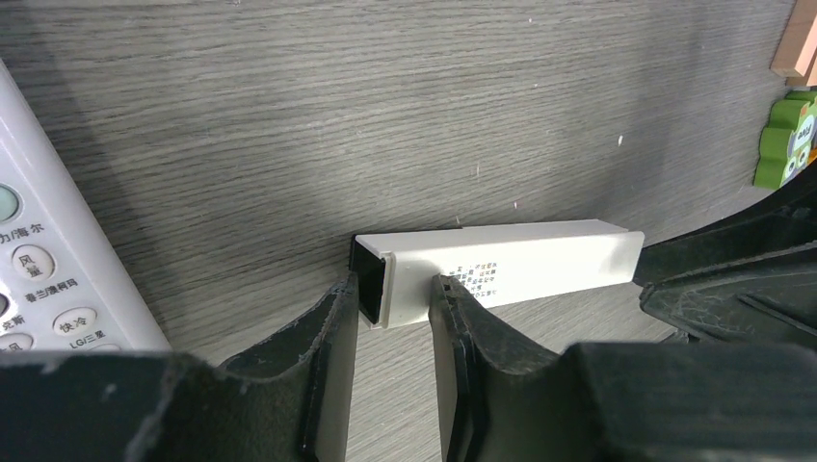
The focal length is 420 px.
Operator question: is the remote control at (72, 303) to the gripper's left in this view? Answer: yep
